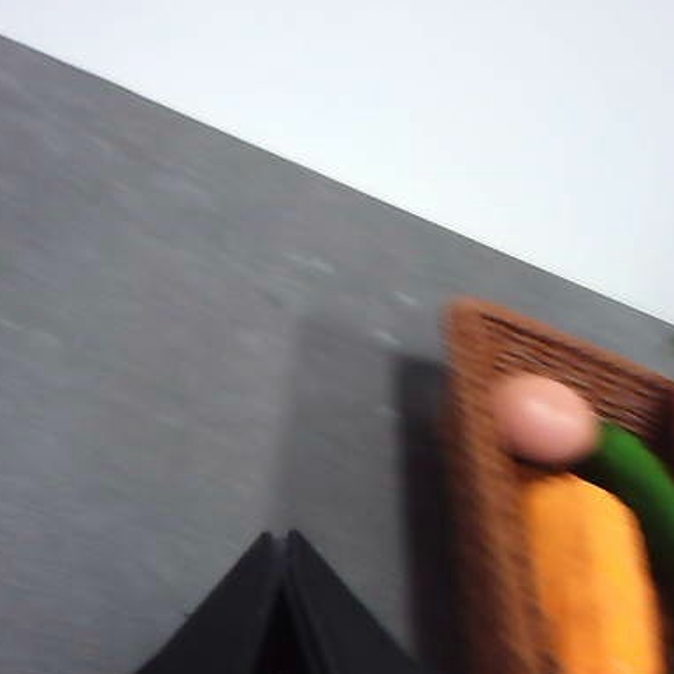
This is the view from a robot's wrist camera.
Suppose someone pokes the corn located at (599,620) so it slides left in the picture; does it go away from the centre or toward the centre of the frame?
Answer: toward the centre
After a vertical flip (top swapped with bottom), which half of the image would the green pepper located at (664,544) be in, right or left?
Answer: right
